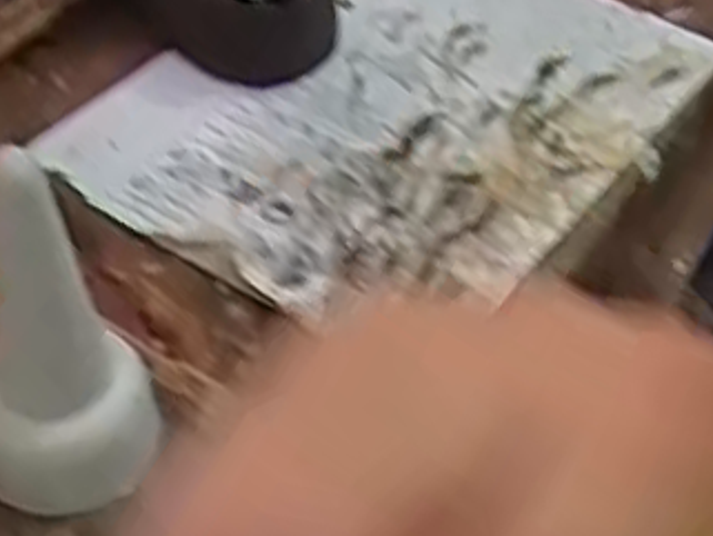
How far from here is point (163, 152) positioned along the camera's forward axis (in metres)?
0.635

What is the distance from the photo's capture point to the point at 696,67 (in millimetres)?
692

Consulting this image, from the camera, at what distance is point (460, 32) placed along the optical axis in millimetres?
710

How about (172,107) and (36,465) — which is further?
(172,107)

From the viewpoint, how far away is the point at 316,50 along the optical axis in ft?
2.238

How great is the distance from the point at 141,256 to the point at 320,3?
0.614ft

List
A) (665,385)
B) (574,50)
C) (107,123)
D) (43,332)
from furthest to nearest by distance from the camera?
(574,50) > (107,123) > (43,332) > (665,385)

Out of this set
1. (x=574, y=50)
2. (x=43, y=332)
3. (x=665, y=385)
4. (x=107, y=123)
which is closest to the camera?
(x=665, y=385)

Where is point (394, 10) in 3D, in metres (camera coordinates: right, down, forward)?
(0.021, -0.144, 0.727)

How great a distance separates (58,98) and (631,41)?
1.007ft

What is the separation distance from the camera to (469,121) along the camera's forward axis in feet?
2.165

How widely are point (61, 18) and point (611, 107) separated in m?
0.294

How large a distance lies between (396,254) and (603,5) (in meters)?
0.231

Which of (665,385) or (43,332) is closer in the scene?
(665,385)

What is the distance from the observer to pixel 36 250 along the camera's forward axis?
432 mm

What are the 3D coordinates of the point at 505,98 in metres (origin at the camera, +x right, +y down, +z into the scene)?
(0.077, -0.087, 0.671)

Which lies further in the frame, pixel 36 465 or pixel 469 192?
pixel 469 192

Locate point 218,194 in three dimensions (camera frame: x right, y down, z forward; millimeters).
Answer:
(-65, -35, 618)

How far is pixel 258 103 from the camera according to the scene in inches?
26.22

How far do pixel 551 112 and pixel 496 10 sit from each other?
101mm

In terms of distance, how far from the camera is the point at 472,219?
605 millimetres

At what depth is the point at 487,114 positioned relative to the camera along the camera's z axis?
0.661 metres

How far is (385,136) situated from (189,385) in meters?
0.171
